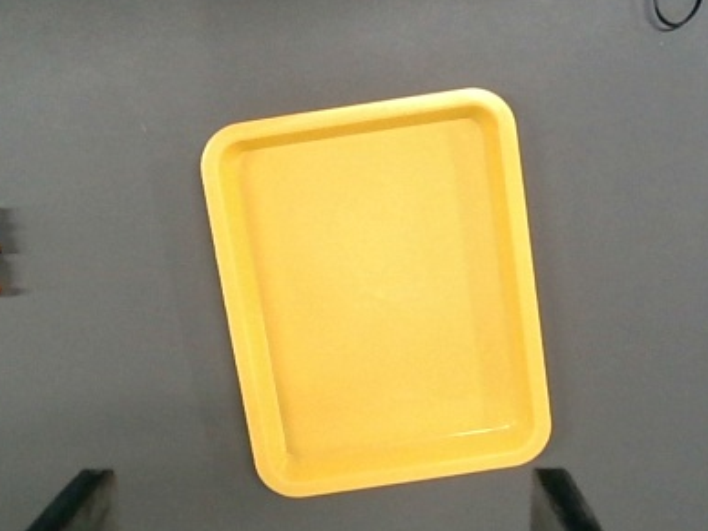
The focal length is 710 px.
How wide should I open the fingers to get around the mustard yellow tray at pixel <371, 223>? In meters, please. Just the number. 0.263
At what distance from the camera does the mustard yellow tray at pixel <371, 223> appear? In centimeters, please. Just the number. 62.3
